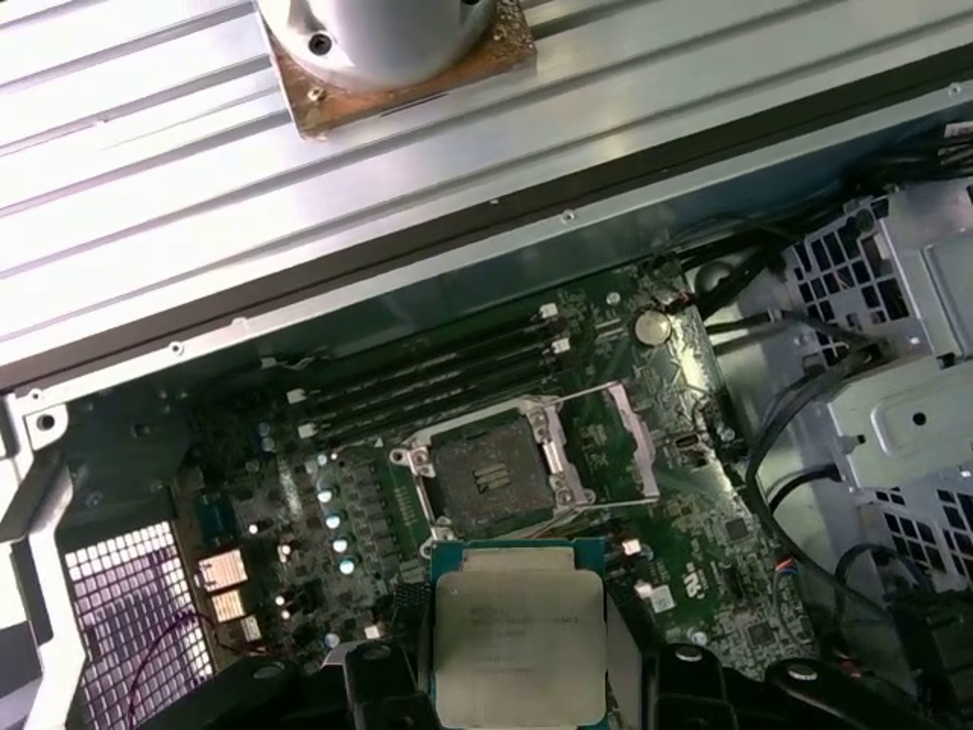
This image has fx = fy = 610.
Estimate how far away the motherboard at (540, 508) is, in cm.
33.1
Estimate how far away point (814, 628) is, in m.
0.344
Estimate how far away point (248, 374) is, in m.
0.313
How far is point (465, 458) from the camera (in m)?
0.340
